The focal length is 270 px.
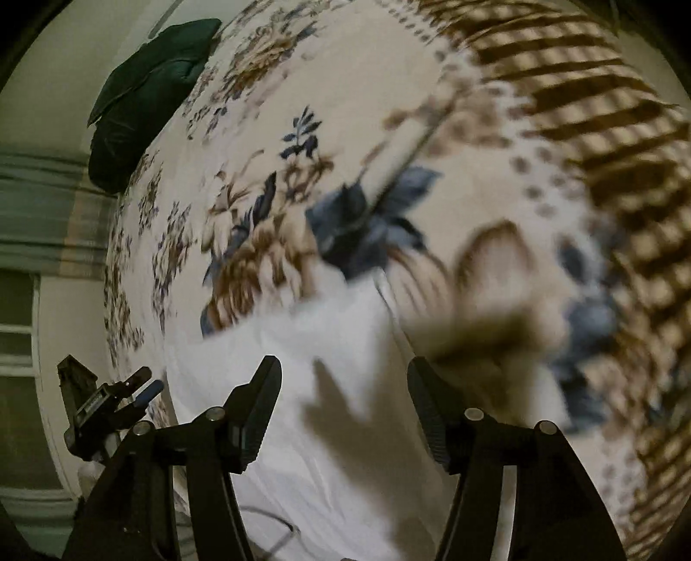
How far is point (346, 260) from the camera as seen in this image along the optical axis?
207mm

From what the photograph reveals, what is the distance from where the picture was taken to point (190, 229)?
39.1 centimetres

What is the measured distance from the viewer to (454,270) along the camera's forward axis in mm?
160

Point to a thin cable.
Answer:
(281,519)

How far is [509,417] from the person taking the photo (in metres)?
0.13

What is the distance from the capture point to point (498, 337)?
142 mm

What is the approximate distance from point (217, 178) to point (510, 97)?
0.40 m

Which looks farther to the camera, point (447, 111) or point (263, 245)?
point (263, 245)

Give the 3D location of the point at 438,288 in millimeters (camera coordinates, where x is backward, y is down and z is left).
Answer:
(-166, -3, -61)

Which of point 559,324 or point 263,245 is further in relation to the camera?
point 263,245

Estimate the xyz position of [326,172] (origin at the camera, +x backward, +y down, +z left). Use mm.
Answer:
(-225, -110, 16)

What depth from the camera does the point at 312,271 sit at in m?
0.23

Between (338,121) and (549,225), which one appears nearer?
(549,225)

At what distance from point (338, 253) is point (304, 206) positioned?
0.214 ft

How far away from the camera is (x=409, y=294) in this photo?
0.581 feet

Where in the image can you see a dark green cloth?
(147,99)

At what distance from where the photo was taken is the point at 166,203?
19.53 inches

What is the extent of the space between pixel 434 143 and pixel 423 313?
12.6 cm

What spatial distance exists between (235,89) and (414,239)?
0.50 m
